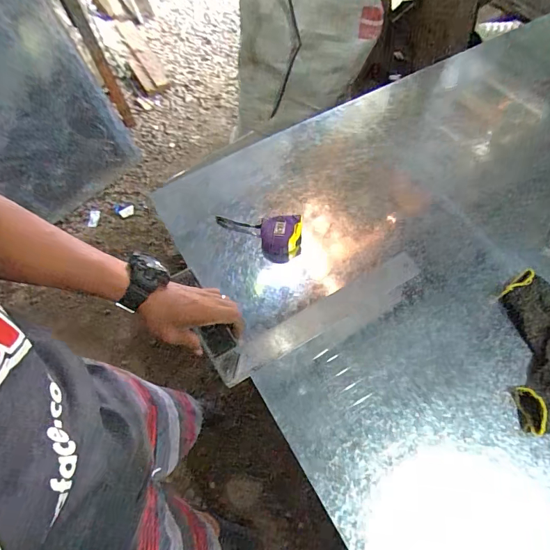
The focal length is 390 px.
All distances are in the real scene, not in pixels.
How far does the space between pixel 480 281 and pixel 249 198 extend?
1.447 feet

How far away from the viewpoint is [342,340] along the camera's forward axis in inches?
24.02

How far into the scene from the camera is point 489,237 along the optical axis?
0.697m

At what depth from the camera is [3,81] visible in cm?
143.7

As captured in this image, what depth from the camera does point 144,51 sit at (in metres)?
2.100

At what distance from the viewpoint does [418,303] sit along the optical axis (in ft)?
2.101

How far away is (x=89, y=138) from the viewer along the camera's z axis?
165.3cm

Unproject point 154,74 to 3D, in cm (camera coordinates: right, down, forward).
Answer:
(-59.5, -97.9, 202.2)

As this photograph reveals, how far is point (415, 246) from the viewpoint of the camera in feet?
2.262

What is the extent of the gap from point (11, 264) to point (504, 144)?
84.15 inches

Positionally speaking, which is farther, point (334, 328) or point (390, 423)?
point (334, 328)

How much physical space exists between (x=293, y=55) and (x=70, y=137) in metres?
1.002

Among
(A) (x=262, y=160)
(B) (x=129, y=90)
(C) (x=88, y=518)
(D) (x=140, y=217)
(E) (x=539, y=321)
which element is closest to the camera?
(C) (x=88, y=518)

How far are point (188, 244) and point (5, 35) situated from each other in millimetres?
1224

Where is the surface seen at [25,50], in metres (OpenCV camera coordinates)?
(-0.855, -0.761, 1.412)

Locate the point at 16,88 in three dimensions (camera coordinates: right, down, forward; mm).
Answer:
(-921, -658, 1456)

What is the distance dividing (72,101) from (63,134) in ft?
0.438

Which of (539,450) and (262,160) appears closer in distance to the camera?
(539,450)

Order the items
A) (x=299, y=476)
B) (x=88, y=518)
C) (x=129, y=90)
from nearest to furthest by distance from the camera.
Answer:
1. (x=88, y=518)
2. (x=299, y=476)
3. (x=129, y=90)

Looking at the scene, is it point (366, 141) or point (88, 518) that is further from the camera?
point (366, 141)

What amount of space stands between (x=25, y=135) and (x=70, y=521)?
160.5 cm

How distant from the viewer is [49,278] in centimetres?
44.1

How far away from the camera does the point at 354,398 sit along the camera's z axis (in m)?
0.567
